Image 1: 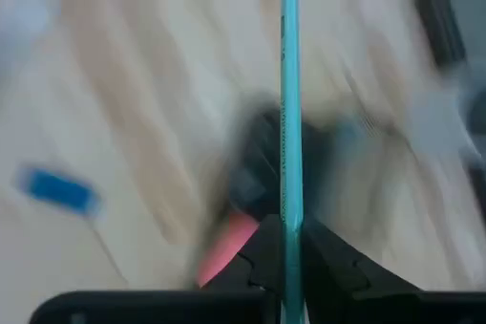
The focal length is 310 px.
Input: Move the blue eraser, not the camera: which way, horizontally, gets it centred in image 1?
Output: right
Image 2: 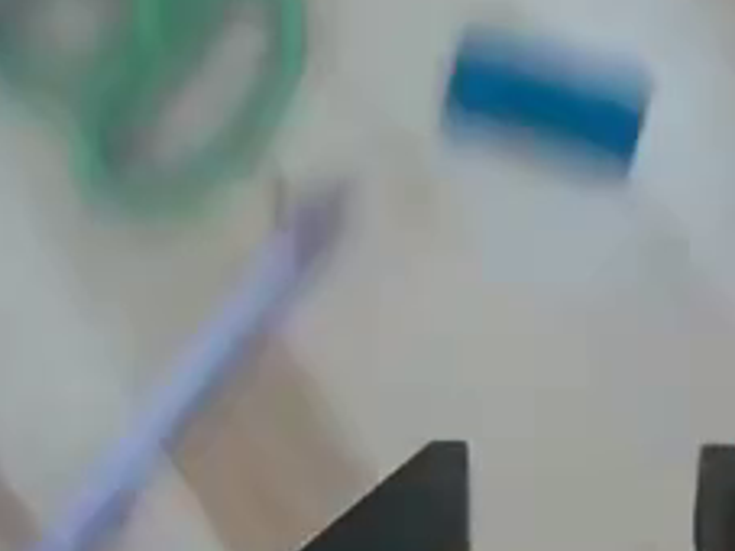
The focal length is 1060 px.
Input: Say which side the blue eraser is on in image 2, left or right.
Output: right
